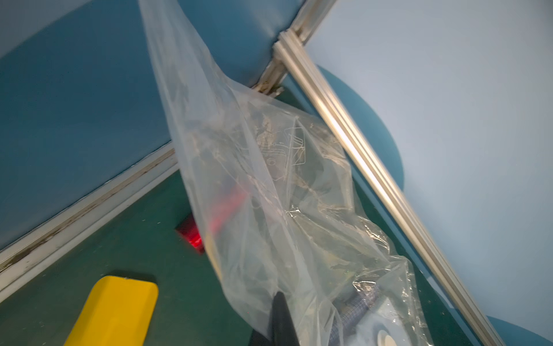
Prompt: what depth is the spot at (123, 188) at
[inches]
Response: roughly 9.6 inches

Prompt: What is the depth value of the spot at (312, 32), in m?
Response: roughly 0.342 metres

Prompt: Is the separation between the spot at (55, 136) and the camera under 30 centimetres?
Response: yes

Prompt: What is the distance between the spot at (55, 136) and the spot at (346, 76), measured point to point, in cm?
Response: roughly 39.6 centimetres

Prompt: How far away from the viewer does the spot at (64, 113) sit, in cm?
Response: roughly 13.6 centimetres

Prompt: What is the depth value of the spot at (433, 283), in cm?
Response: roughly 47.4 centimetres

